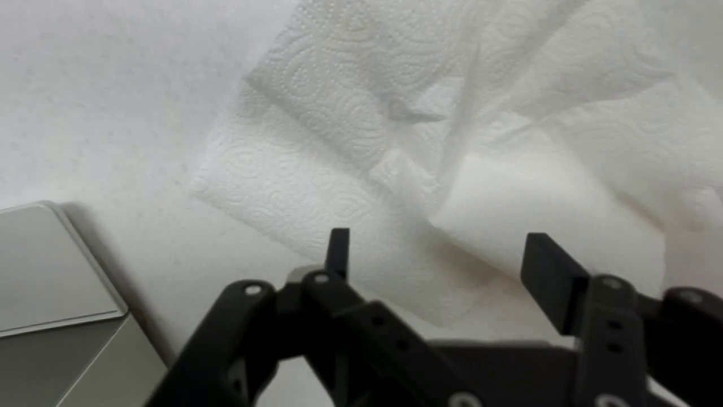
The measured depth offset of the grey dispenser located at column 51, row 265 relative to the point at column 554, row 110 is 6.5 centimeters.
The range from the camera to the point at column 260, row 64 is 22.5 centimeters.
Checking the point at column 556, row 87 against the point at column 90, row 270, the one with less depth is the point at column 556, row 87.
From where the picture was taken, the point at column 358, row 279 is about 27.0 centimeters away.
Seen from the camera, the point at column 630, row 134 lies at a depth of 20.7 centimeters.
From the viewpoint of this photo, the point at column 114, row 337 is 29.0 centimeters away.
